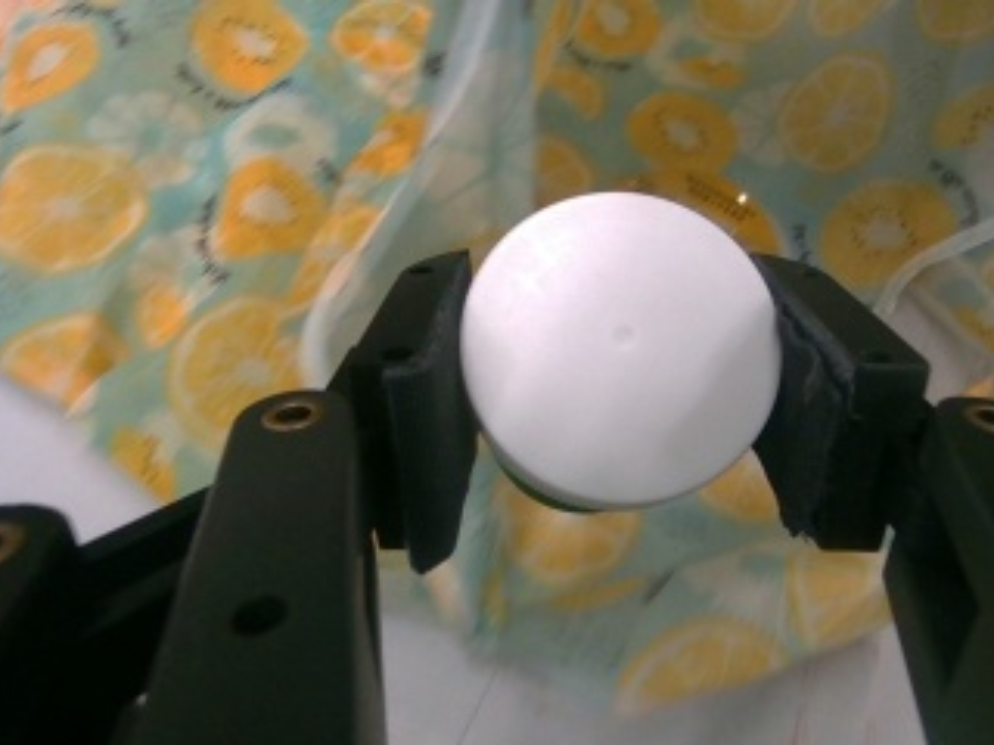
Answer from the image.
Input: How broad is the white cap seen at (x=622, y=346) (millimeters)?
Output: around 37 millimeters
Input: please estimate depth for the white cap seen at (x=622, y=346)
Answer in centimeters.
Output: around 8 centimeters
